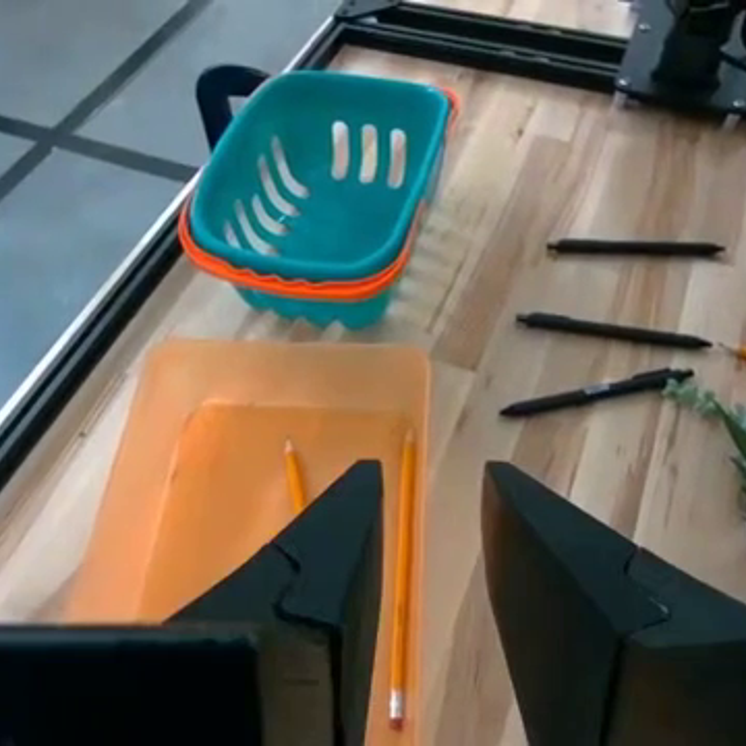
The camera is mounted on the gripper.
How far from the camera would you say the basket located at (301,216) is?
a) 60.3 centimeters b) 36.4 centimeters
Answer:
a
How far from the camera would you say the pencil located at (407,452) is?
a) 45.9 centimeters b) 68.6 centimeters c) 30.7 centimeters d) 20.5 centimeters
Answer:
a
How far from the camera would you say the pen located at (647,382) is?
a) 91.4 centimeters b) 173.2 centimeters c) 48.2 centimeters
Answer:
c
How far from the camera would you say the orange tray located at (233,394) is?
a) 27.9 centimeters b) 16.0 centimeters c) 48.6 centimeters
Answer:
c
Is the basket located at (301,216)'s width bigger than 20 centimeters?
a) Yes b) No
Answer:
b
